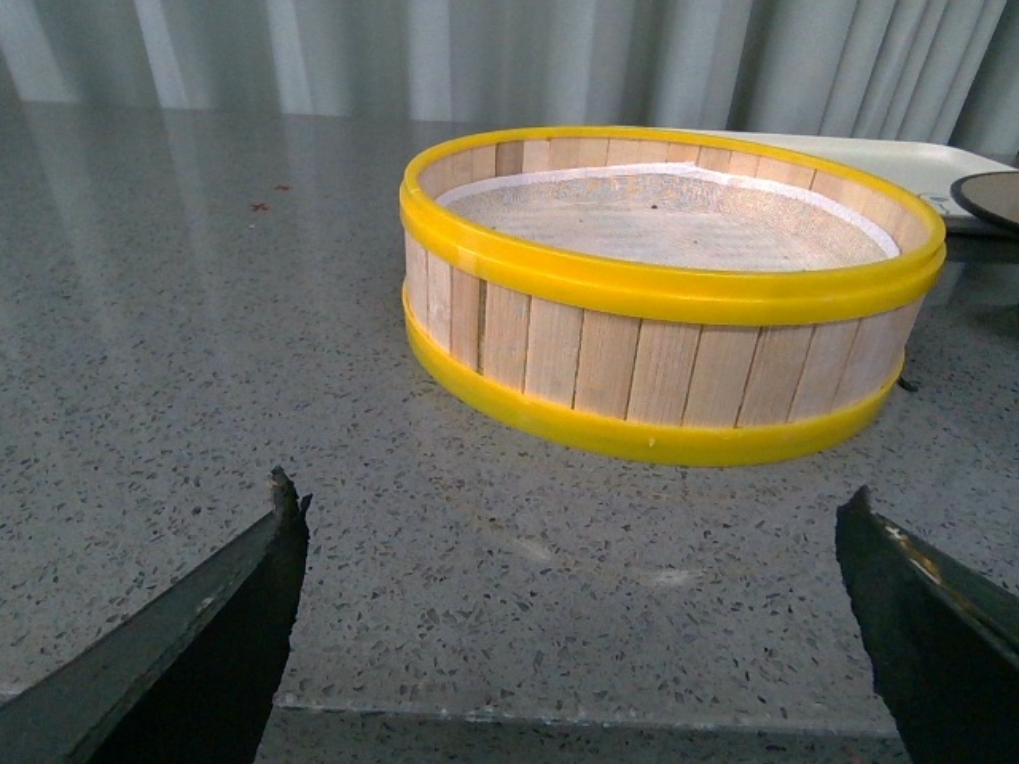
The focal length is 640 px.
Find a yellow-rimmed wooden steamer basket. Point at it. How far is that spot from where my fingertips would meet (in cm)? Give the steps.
Where the fingertips would meet: pixel (564, 525), depth ≈ 10.2 cm
Yellow-rimmed wooden steamer basket: pixel (596, 350), depth ≈ 19.7 cm
Ahead = object depth − fingertip depth = 19.7 − 10.2 = 9.5 cm
Right of the fingertips ≈ 1.8 cm
Down from the fingertips ≈ -3.4 cm
Straight-line distance = √(ahead² + right² + down²) = √(9.5² + 1.8² + (-3.4)²) = 10.2 cm
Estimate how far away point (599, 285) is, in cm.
18.6
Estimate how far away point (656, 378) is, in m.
0.20
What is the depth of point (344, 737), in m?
0.14
